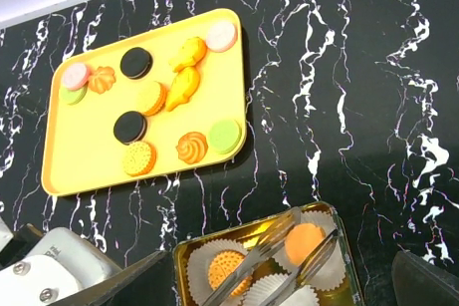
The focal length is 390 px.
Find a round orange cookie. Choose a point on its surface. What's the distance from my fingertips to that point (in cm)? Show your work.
Where the fingertips would meet: at (281, 262), depth ~ 14.9 cm
Round orange cookie: at (305, 236), depth ~ 37.8 cm
Ahead = object depth - fingertip depth = 37.8 - 14.9 = 22.9 cm
Right of the fingertips ~ 2.1 cm
Down from the fingertips ~ 0.5 cm
Straight-line distance = sqrt(ahead**2 + right**2 + down**2) = sqrt(22.9**2 + 2.1**2 + 0.5**2) = 23.0 cm
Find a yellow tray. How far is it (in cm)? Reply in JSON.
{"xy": [84, 154], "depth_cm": 53.7}
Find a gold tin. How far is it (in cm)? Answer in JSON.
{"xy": [346, 297], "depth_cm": 36.8}
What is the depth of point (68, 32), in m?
0.619
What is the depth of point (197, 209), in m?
0.464
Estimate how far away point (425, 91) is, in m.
0.417
